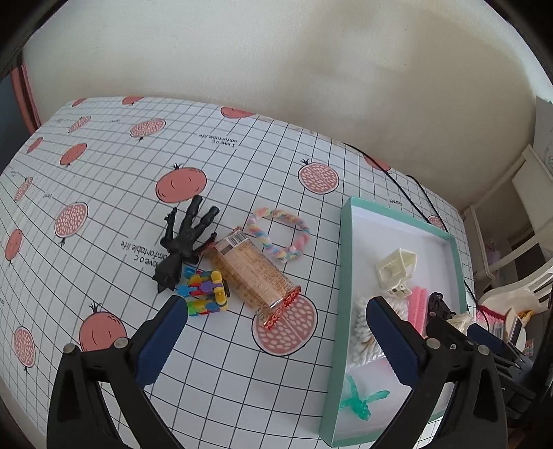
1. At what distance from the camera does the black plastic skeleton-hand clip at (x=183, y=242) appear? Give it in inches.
Roughly 7.7 inches.
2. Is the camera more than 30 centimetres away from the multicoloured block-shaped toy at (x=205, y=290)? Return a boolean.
False
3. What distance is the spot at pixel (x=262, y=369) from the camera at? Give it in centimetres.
I'd say 17.7 centimetres.
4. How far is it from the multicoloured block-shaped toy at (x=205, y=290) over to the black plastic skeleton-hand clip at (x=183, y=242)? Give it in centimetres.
Somewhere around 5.7 centimetres.
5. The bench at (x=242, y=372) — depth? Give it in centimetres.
Its depth is about 17.2 centimetres.
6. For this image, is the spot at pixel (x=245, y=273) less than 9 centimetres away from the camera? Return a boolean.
False
